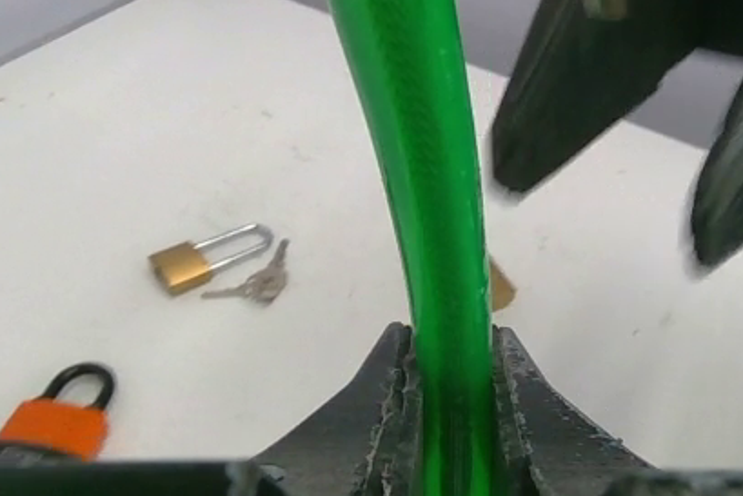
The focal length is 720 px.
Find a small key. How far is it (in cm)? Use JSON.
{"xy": [264, 286], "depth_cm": 42.5}
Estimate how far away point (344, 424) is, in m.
0.09
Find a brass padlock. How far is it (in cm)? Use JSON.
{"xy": [182, 267], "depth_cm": 41.6}
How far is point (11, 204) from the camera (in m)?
0.45
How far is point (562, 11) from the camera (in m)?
0.12
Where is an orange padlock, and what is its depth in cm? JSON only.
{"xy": [49, 427], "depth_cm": 32.6}
